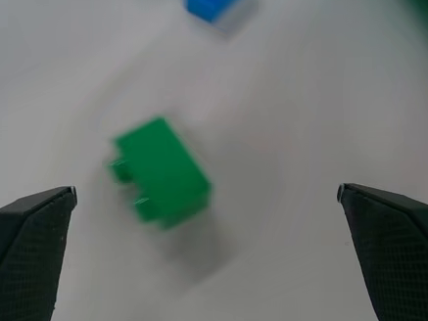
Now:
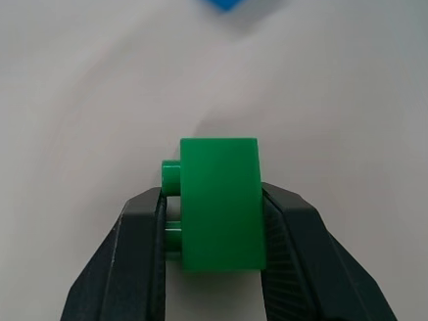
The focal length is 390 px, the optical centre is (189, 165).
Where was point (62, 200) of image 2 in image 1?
[93, 170]
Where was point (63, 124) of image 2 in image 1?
[88, 113]
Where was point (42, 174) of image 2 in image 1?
[75, 153]
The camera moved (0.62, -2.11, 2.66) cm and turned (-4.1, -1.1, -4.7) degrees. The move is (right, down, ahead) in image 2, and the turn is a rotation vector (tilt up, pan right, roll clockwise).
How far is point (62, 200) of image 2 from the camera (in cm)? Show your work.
Same point in image 1: (93, 170)
Lens distortion: small
Without the rotation = (93, 170) rotated by (4.1, 1.1, 4.7) degrees = (102, 135)
Shift in y = 135 − 200 = -65 px
Pixels from centre = 135 − 165 = -30 px
Depth = (focal length × move down − pixels from centre × move ahead) / shift = (390 × (-2.11) − (-30) × 2.66) / (-65) = (-822.9 − (-79.8)) / (-65) = -743.1 / (-65) = 11.4 cm
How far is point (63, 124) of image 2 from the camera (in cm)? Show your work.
Same point in image 1: (88, 113)
Lens distortion: small
Without the rotation = (88, 113) rotated by (4.1, 1.1, 4.7) degrees = (100, 77)
Shift in y = 77 − 124 = -47 px
Pixels from centre = 77 − 165 = -88 px
Depth = (focal length × move down − pixels from centre × move ahead) / shift = (390 × (-2.11) − (-88) × 2.66) / (-47) = (-822.9 − (-234.08)) / (-47) = -588.82 / (-47) = 12.5 cm
